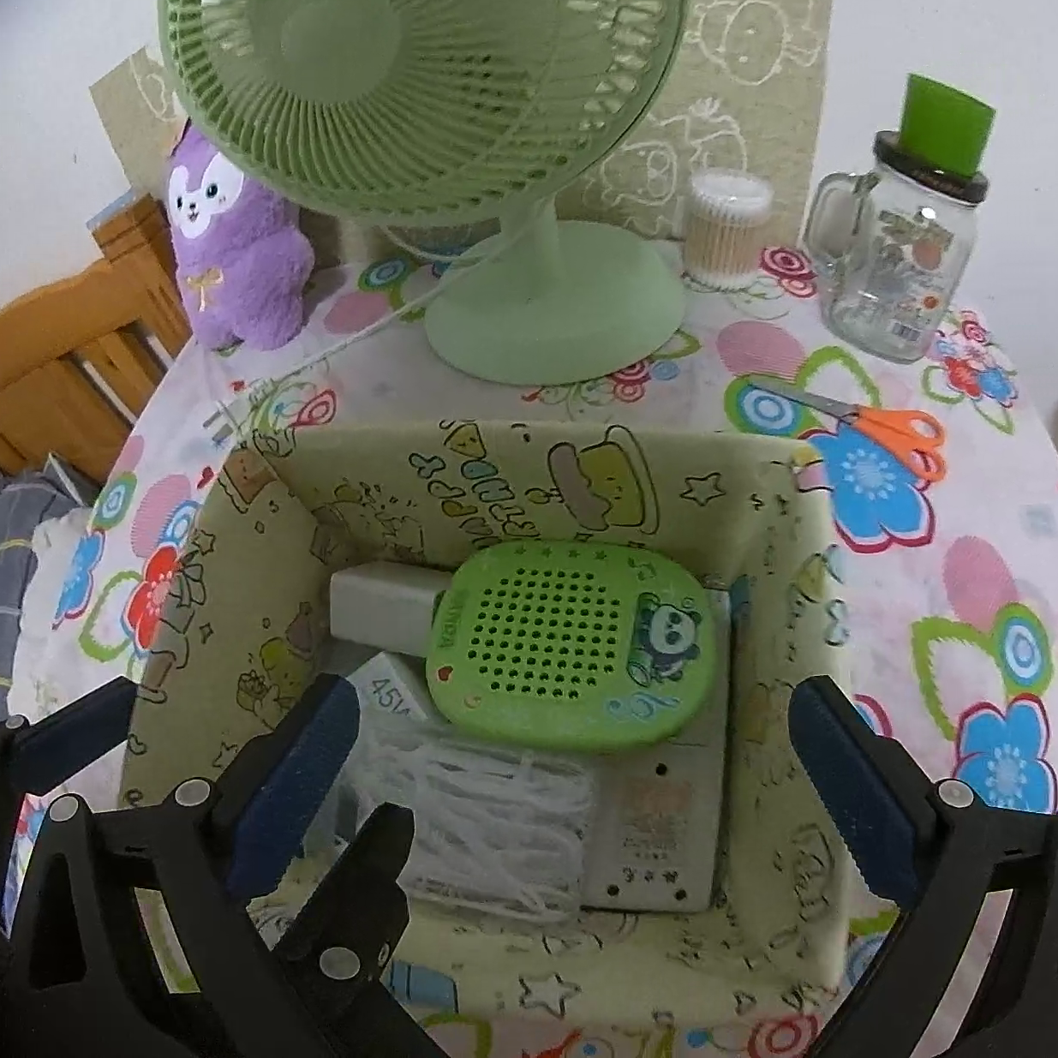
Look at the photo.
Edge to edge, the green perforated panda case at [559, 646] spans 9.0 cm.
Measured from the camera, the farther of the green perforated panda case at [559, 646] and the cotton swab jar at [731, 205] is the cotton swab jar.
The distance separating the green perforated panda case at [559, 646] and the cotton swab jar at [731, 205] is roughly 28.9 cm.
